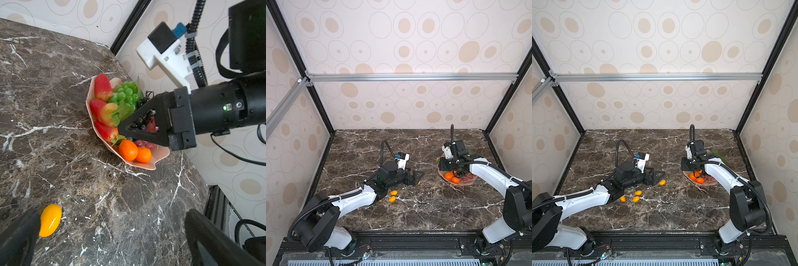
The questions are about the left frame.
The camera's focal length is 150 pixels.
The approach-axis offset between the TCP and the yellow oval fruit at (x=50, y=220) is 7.1 cm.
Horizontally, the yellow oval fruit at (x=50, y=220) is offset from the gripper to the left.
